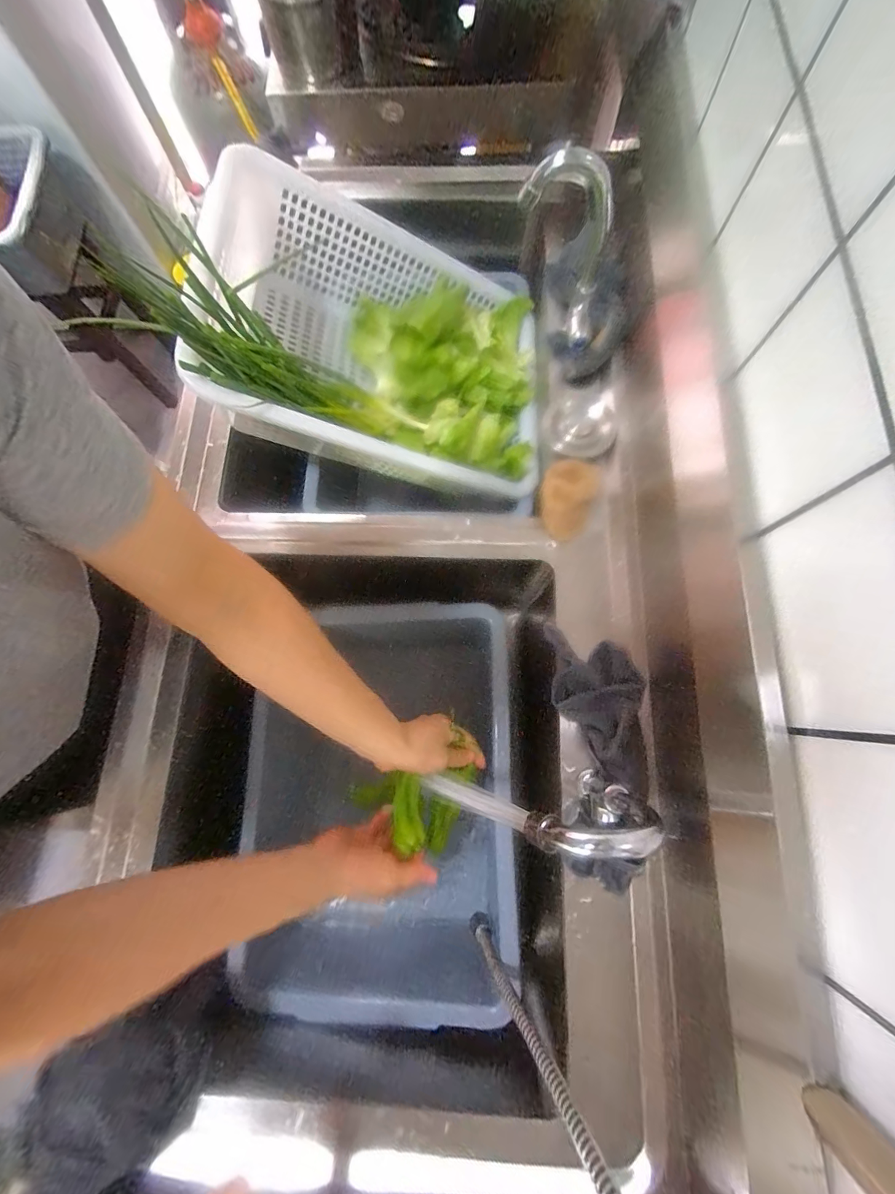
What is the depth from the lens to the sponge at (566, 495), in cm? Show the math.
Edge pixels: (567, 458), (567, 541)
Actual span across the line of sight ≈ 9.3 cm
Span in pixels = 541 - 458 = 83 px
Focal length ≈ 420 px
Depth = focal length · actual span / span in pixels = 420 · 9.3 / 83 = 47.1 cm
